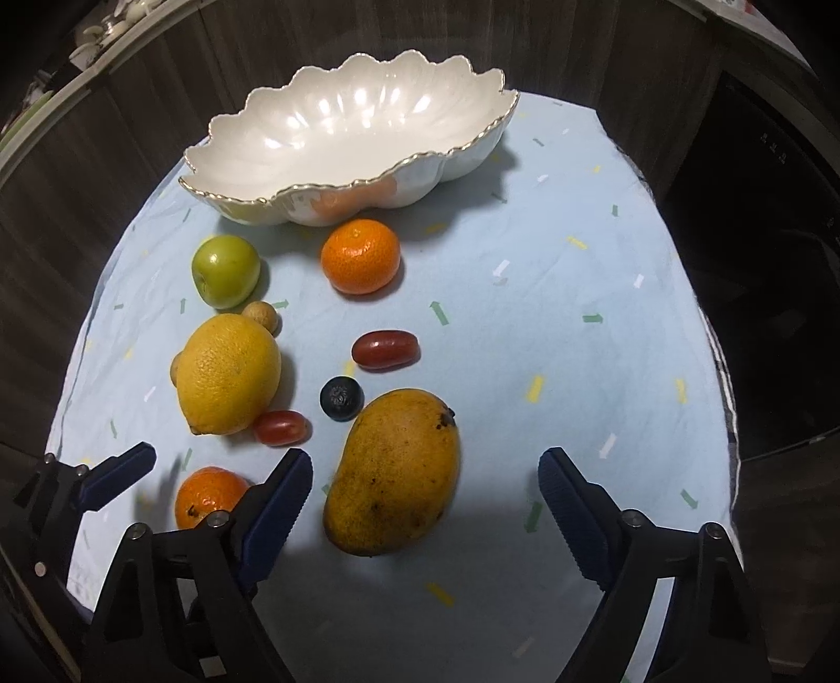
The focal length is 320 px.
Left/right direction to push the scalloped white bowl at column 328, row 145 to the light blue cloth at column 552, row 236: right.
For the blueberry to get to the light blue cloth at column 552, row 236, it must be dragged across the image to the right.
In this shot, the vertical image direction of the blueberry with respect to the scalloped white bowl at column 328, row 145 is down.
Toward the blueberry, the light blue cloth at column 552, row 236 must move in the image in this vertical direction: down.
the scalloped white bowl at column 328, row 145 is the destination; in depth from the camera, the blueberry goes farther
